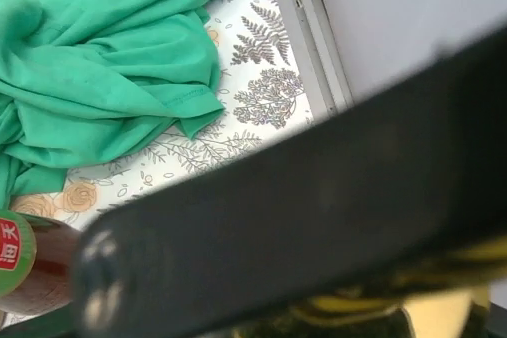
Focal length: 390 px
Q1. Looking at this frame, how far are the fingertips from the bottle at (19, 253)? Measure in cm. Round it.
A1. ~12 centimeters

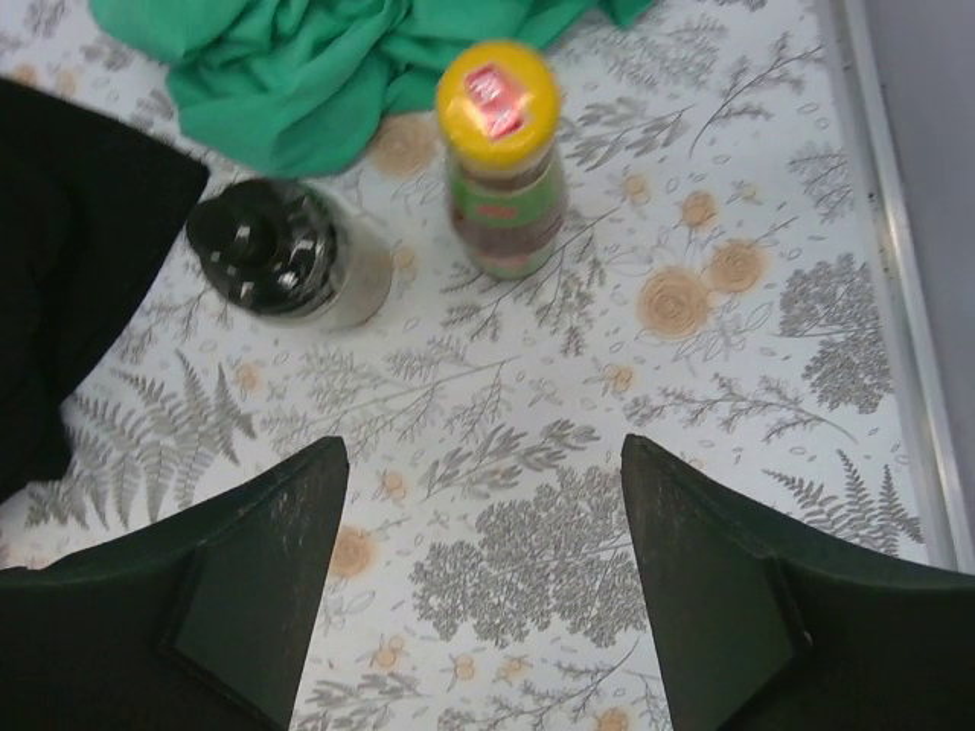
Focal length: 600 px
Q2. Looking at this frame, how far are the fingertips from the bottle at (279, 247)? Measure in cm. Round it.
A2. ~13 centimeters

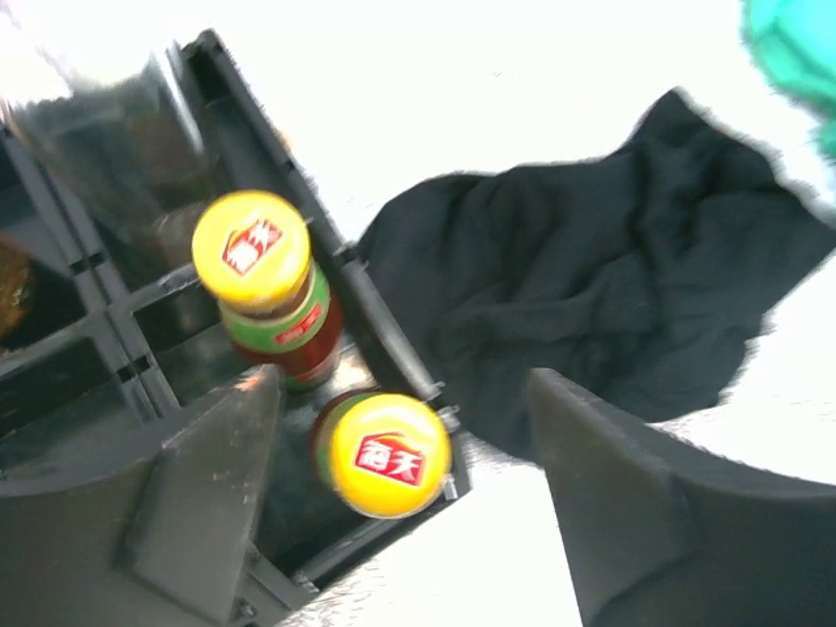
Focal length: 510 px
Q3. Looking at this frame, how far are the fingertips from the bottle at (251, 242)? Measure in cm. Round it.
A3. ~6 centimeters

